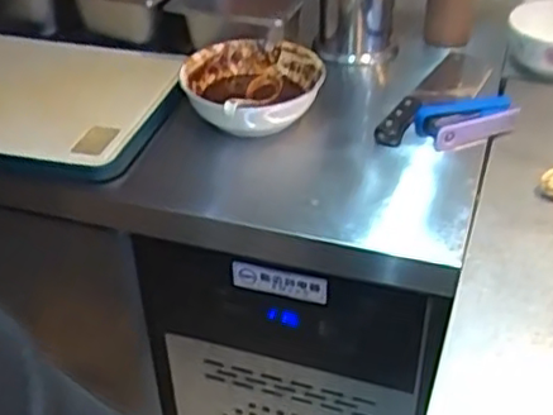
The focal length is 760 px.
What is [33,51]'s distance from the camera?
45.51 inches

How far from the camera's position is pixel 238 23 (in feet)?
3.27

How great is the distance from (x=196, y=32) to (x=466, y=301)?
21.19 inches

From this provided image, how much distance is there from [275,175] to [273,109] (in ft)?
0.27

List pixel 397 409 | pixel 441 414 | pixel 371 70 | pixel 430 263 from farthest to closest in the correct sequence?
1. pixel 371 70
2. pixel 397 409
3. pixel 430 263
4. pixel 441 414

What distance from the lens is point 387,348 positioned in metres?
0.89

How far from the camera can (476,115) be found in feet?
3.13

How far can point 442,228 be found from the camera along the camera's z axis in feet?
2.63

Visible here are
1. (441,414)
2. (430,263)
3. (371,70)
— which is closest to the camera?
(441,414)

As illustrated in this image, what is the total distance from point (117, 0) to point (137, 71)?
0.10 metres

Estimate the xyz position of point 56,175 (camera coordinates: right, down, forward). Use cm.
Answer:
(-26.0, -3.8, 89.8)

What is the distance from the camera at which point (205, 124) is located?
3.081 feet

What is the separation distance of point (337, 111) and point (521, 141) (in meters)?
0.24

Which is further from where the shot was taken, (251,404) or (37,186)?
(251,404)

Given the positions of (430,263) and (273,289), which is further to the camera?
(273,289)

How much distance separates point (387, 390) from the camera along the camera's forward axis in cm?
93.6

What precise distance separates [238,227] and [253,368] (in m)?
0.24

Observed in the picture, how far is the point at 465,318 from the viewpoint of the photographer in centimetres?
71.8

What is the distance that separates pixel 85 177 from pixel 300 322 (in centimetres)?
30.4

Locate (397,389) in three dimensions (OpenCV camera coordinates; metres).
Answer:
(0.147, 0.220, 0.928)

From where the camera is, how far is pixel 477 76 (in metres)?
1.10

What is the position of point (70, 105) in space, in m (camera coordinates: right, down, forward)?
(-0.309, -0.152, 1.138)

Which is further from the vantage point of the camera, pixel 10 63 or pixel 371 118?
pixel 10 63
